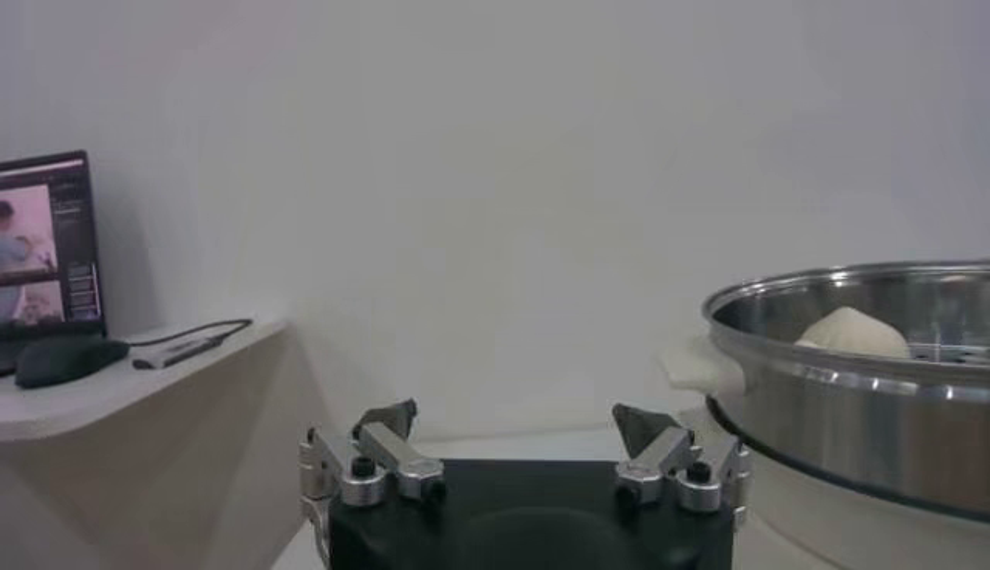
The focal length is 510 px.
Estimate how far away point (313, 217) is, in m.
0.702
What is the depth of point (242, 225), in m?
0.715
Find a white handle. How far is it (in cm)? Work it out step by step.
Location: (696, 367)
Edges: (658, 365), (740, 365)
Apparent size = 740 − 658 = 82 px
True size ≈ 5.3 cm
Distance from the camera = focal length × true size / apparent size = 510 × 5.3 / 82 = 33.0 cm
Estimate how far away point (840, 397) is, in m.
0.255
